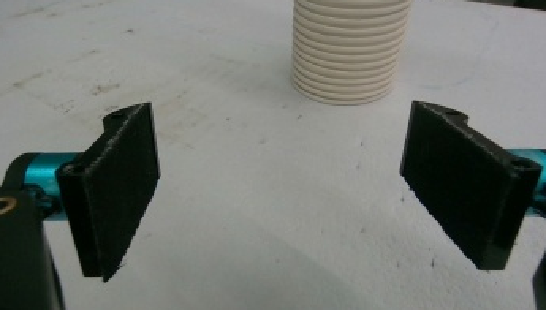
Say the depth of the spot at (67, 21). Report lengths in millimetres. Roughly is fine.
360
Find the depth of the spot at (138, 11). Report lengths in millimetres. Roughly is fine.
377
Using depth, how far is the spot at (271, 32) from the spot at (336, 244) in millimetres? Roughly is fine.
231
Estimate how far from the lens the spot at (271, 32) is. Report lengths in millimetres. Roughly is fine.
318
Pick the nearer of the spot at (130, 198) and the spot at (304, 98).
spot at (130, 198)
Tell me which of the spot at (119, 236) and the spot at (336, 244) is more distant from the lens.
spot at (336, 244)
